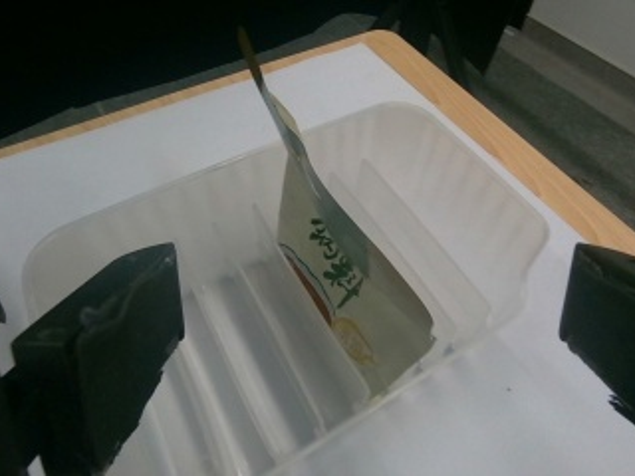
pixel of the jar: not in this picture
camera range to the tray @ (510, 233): 9.3 inches
